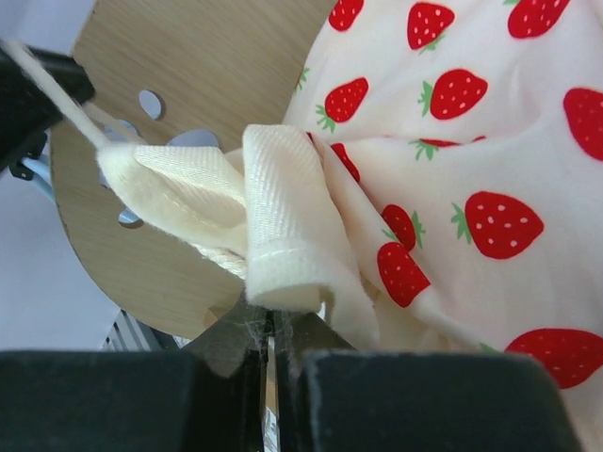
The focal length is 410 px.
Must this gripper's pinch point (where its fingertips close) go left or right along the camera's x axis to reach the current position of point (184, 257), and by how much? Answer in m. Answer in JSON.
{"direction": "left", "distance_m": 0.064}

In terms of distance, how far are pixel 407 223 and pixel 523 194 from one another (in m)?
0.031

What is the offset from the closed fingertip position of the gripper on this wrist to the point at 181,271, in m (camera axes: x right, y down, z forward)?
(-0.066, 0.009, 0.108)

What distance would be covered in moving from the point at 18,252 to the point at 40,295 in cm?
7.8

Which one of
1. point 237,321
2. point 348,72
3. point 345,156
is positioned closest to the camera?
point 237,321

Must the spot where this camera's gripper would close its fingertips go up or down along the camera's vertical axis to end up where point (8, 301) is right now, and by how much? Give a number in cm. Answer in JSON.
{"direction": "down", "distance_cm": 9.3}

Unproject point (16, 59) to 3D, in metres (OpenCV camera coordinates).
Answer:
(-0.103, -0.060, 0.139)

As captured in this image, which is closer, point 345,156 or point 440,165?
point 440,165

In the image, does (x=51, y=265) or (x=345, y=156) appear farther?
(x=51, y=265)

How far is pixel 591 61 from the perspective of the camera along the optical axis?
0.331ft

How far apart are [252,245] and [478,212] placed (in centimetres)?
6.0

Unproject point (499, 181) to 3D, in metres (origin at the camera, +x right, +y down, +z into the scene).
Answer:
(0.051, -0.011, 0.108)

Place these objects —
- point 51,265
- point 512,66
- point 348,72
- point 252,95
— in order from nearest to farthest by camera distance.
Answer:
point 512,66 < point 348,72 < point 252,95 < point 51,265

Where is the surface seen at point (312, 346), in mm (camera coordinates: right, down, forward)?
(2, 24, 80)

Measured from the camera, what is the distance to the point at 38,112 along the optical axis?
153mm

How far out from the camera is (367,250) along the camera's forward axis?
0.412 ft

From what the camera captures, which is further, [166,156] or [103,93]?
[103,93]

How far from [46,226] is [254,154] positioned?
0.589m

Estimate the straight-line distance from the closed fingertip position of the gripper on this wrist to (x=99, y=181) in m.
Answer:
0.122

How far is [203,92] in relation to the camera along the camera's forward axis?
0.759 feet

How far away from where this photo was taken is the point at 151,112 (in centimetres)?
21.8

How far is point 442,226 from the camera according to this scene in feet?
0.383

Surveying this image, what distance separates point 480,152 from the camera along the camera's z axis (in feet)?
0.368

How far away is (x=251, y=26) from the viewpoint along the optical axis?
0.774 feet

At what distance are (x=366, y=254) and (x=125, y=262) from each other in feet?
0.541

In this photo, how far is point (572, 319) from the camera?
3.91 inches
